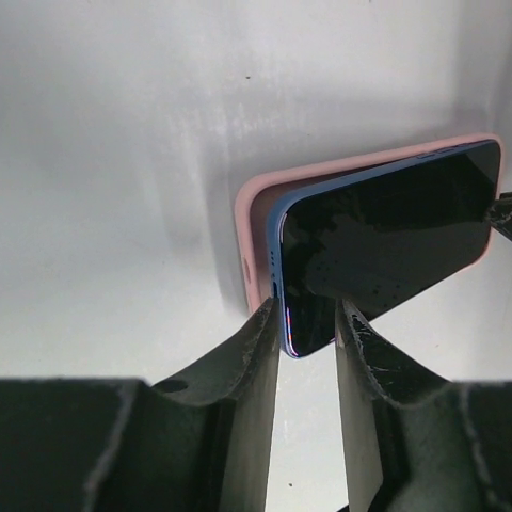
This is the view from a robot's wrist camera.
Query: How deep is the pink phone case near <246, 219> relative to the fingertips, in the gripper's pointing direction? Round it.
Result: roughly 3 centimeters
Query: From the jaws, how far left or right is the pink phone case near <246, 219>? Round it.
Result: 2 centimeters to the left
